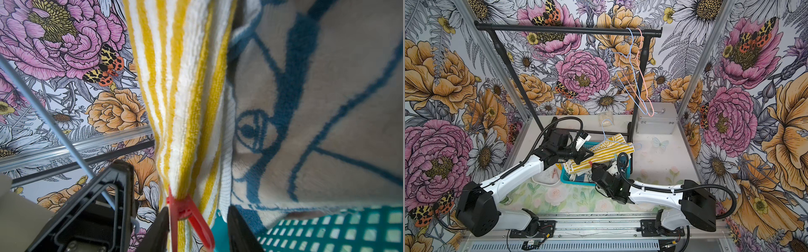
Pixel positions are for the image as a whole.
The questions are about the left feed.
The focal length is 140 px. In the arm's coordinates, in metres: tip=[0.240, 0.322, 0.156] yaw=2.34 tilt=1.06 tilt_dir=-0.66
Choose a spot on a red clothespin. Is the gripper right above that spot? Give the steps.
Red clothespin: at (185, 206)
Spot straight below the gripper: (198, 212)
Offset right in the picture ≈ -0.006 m
Offset up in the picture ≈ 0.002 m
Picture right, in the arm's axes = (cos(yaw), sin(yaw)) = (cos(2.34), sin(2.34)) = (-0.696, 0.718)
Picture up, in the arm's axes = (-sin(yaw), cos(yaw)) = (-0.718, -0.696)
Move = offset right · picture right + offset up · picture up = -0.006 · (-0.696, 0.718) + 0.002 · (-0.718, -0.696) = (0.003, -0.006) m
New position = tip + move = (0.240, 0.322) + (0.003, -0.006) = (0.243, 0.316) m
Distance to move = √(0.003² + (-0.006)²) = 0.007 m
Lined up (within 0.02 m)? 0.007 < 0.02, so yes
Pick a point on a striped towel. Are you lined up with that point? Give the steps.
Striped towel: at (185, 87)
Spot straight below the gripper: (198, 212)
Offset right in the picture ≈ -0.024 m
Offset up in the picture ≈ 0.071 m
Picture right, in the arm's axes = (cos(yaw), sin(yaw)) = (cos(2.34), sin(2.34)) = (-0.696, 0.718)
Picture up, in the arm's axes = (-sin(yaw), cos(yaw)) = (-0.718, -0.696)
Move = offset right · picture right + offset up · picture up = -0.024 · (-0.696, 0.718) + 0.071 · (-0.718, -0.696) = (-0.034, -0.067) m
New position = tip + move = (0.240, 0.322) + (-0.034, -0.067) = (0.206, 0.255) m
Distance to move = √((-0.034)² + (-0.067)²) = 0.075 m
Lined up (within 0.02 m)? 0.075 ≥ 0.02, so no
